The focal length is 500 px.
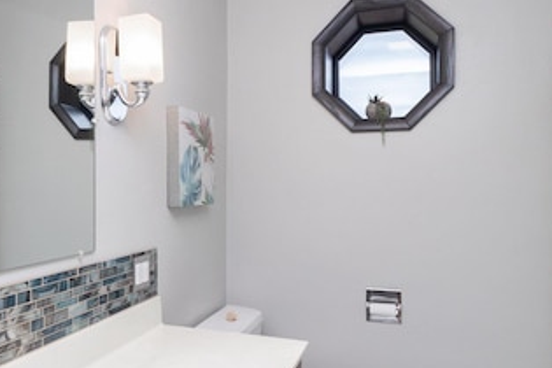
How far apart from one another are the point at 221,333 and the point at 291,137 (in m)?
1.15

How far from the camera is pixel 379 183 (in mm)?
2426

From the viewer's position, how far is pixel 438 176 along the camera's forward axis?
2.38m

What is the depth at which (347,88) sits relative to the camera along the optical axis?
101 inches

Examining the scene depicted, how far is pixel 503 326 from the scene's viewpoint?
7.52 feet

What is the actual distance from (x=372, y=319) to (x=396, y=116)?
949mm

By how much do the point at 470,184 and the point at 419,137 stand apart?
301 mm

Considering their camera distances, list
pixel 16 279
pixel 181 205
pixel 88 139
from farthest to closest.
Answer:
1. pixel 181 205
2. pixel 88 139
3. pixel 16 279

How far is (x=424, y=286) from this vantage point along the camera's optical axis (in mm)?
2366

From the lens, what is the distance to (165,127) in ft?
6.12

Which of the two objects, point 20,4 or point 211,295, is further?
point 211,295

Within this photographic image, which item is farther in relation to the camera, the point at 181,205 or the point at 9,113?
the point at 181,205

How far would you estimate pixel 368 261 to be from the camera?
2.42 metres

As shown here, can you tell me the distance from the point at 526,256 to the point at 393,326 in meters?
0.63

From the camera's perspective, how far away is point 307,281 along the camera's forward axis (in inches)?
97.7

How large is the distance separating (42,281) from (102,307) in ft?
0.89

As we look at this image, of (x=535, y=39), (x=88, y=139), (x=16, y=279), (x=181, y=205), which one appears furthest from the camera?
(x=535, y=39)

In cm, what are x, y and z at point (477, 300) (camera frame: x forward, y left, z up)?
(232, -87, -52)

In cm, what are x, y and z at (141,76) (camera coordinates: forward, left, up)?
(146, 40, 31)

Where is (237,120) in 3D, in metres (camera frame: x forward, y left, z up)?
(2.58, 0.21, 0.32)

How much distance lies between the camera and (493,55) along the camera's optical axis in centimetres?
235

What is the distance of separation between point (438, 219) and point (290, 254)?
697 mm
